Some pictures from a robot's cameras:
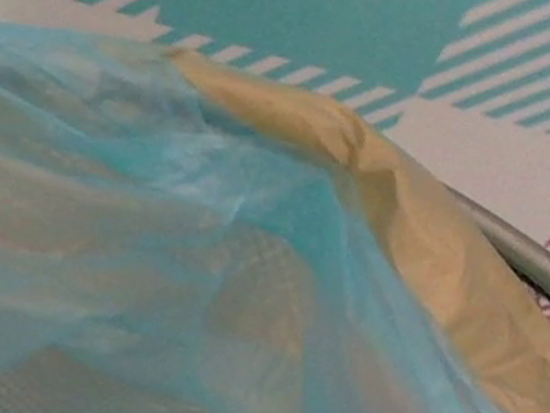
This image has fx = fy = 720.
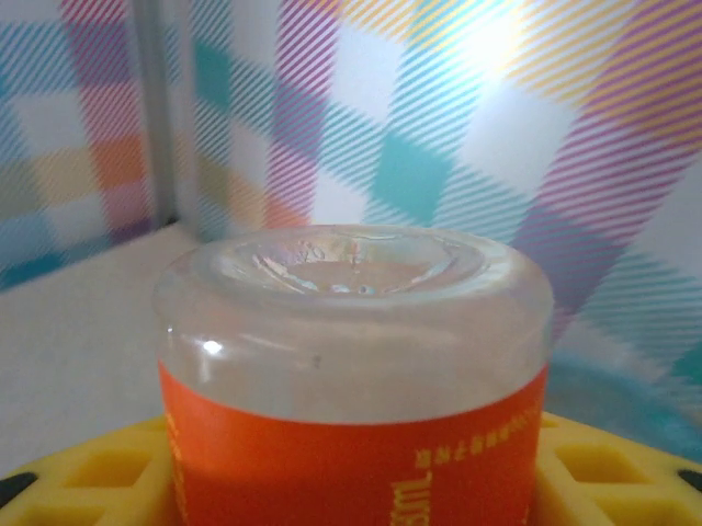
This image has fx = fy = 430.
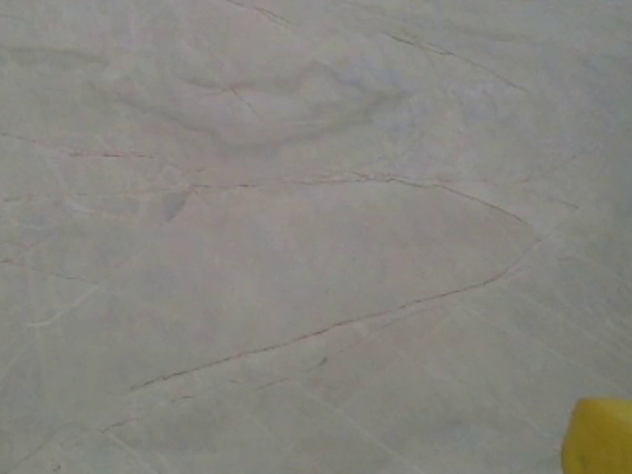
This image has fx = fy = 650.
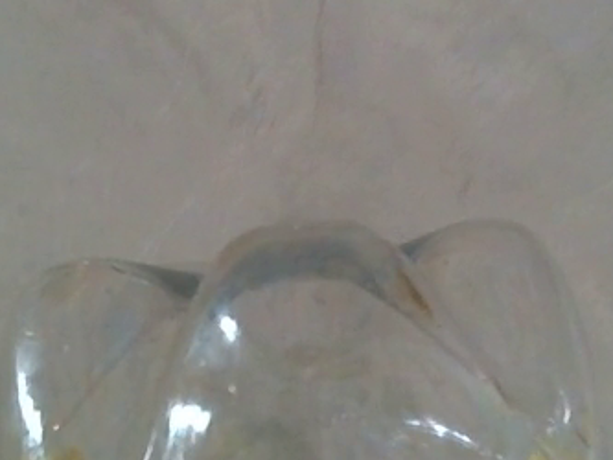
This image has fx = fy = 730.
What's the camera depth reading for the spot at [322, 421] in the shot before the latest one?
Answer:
The spot at [322, 421] in the shot before the latest one sits about 15.2 cm away.
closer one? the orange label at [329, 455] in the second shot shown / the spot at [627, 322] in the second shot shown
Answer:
That's the orange label at [329, 455] in the second shot shown.
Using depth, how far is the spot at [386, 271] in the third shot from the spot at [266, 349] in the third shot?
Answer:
Straight line: 3.9 cm.
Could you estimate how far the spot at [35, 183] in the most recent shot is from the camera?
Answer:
Maybe 14.1 cm.
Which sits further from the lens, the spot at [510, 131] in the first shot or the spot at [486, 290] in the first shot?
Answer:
The spot at [510, 131] in the first shot lies farther out.
